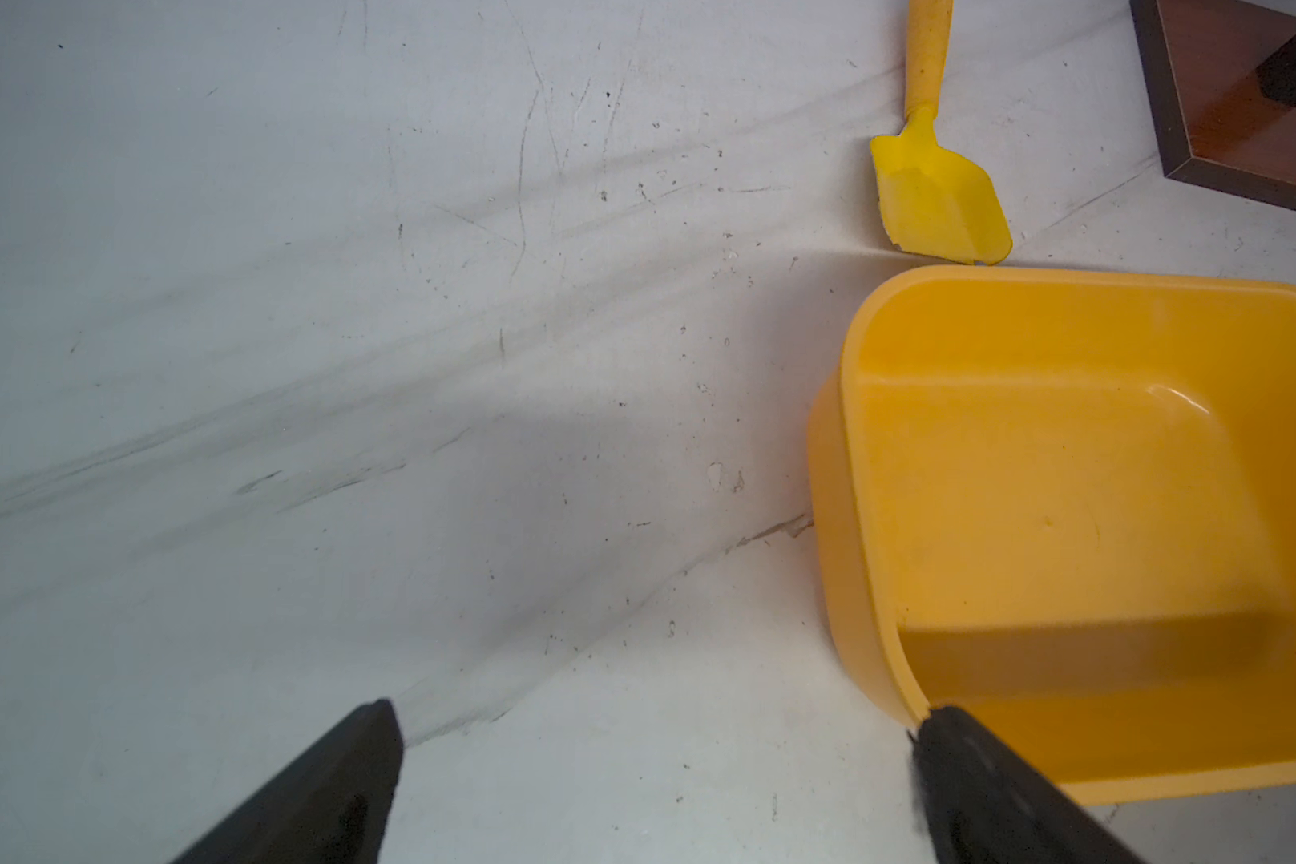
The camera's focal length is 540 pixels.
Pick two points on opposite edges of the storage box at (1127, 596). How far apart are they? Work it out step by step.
Real size ~ 17.4 cm
Opposite edges: (1127, 274), (1127, 801)
Size in the image = 801 - 274 = 527 px
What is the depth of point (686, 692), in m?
0.206
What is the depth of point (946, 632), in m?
0.223
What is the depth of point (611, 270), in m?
0.259
